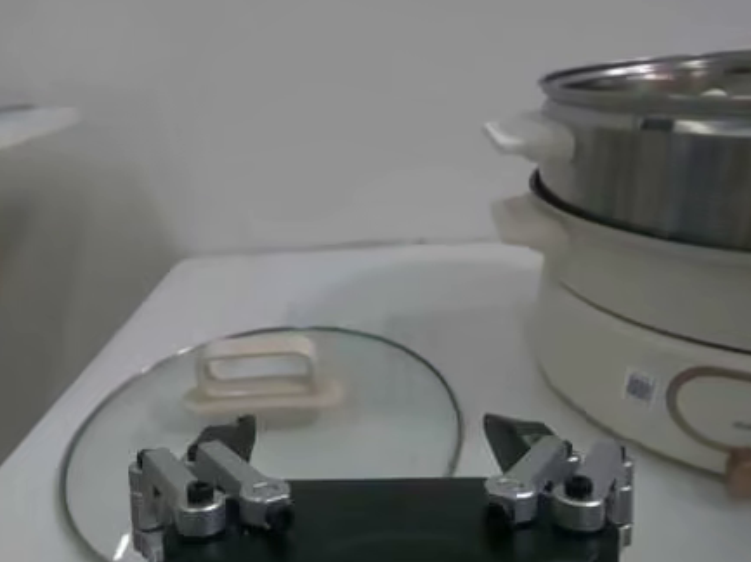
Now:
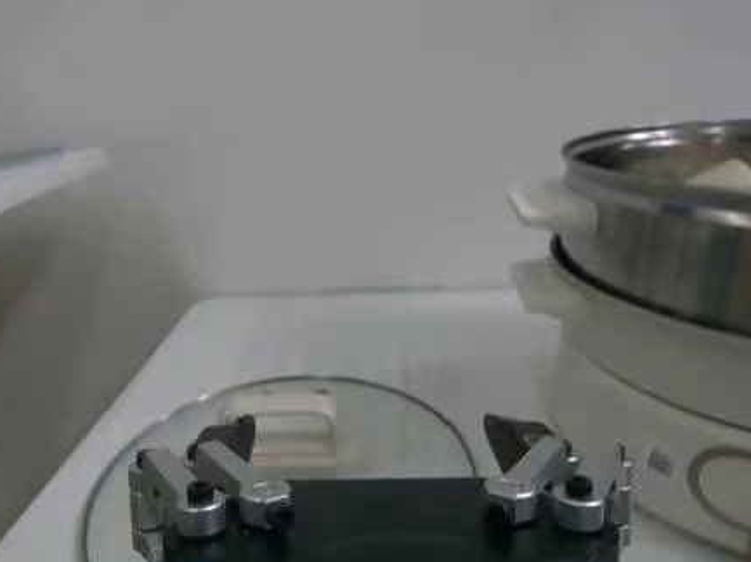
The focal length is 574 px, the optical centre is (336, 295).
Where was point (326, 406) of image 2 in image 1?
[306, 347]
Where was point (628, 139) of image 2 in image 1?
[607, 75]
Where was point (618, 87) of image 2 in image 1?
[599, 30]
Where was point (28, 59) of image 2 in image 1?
out of view
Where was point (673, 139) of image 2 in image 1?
[653, 74]
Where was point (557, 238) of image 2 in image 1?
[536, 174]
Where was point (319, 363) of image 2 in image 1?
[302, 315]
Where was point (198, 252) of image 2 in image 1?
[178, 212]
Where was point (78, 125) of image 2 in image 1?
[49, 82]
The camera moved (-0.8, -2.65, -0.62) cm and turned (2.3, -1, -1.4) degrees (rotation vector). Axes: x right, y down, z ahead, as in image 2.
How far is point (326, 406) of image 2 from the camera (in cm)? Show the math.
Same point in image 1: (306, 347)
Lens distortion: small
Corrected for the turn = (306, 347) rotated by (-2.3, 1, 1.4) degrees = (314, 370)
Disparity in y = 370 - 406 = -36 px
Pixels from centre = 370 - 295 = 75 px
Depth = (focal length * move down - pixels from centre * move ahead) / disparity = (574 * (-2.65) - 75 * (-0.62)) / (-36) = (-1521.1 - (-46.5)) / (-36) = -1474.6 / (-36) = 41.0 cm
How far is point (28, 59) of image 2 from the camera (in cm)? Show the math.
Same point in image 1: out of view, so can't triangulate
Depth ≈ 68.5 cm
